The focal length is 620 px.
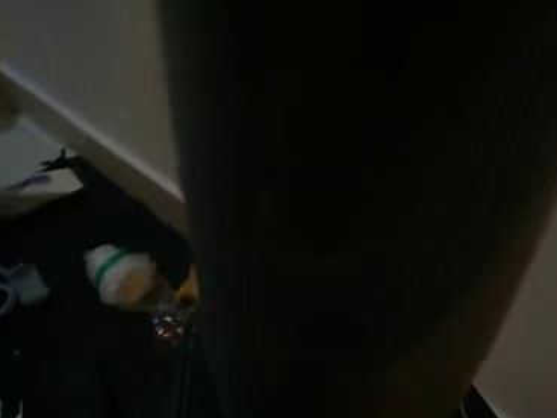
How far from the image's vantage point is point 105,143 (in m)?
0.91

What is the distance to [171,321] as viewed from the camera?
75.5cm

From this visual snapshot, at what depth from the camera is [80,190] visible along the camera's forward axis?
0.91 m

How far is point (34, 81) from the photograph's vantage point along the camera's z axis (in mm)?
975

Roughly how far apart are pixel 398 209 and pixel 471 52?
0.50 inches

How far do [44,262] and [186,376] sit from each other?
2.710 feet

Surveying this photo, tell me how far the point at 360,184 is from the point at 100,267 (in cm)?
77.4

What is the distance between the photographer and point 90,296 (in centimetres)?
80.0

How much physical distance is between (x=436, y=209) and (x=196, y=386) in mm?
37

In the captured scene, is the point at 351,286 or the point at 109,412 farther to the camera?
the point at 109,412

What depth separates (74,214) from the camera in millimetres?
899

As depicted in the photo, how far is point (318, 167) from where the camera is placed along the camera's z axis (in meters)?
0.05

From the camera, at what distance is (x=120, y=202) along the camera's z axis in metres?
0.92

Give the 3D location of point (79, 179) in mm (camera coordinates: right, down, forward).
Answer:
(-302, -44, 916)

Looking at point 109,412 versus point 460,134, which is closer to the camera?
point 460,134

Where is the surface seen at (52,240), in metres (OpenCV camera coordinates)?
(-0.325, 0.045, 0.862)

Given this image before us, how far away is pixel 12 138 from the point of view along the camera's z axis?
3.339ft

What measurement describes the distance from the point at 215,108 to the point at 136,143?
84.0 cm

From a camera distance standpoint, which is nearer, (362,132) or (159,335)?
(362,132)

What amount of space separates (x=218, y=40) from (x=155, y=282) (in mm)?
774

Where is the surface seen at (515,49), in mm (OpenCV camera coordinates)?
(16, -11, 41)
